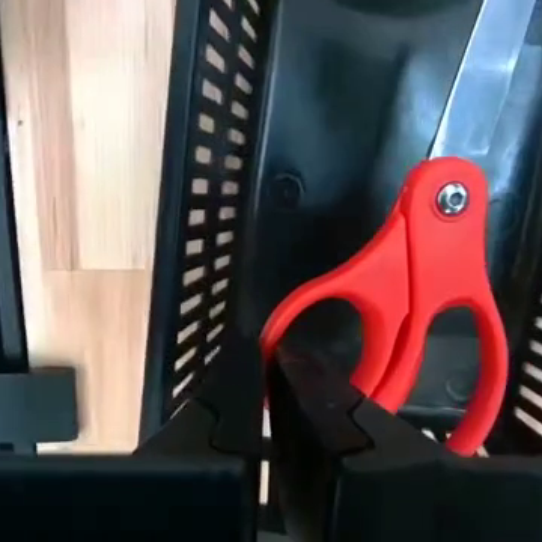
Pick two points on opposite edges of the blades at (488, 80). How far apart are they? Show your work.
True size ≈ 1.4 cm
Endpoints: (460, 71), (510, 88)
Size in pixels = sqrt((510 - 460)^2 + (88 - 71)^2) = 53 px
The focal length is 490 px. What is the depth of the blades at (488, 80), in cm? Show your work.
Distance = focal length * true size / size in pixels = 490 * 1.4 / 53 = 12.9 cm
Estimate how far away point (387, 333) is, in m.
0.107
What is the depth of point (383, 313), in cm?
10.6
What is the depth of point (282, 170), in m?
0.143
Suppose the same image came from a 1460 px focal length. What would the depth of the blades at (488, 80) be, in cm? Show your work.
Distance = focal length * true size / size in pixels = 1460 * 1.4 / 53 = 38.6 cm
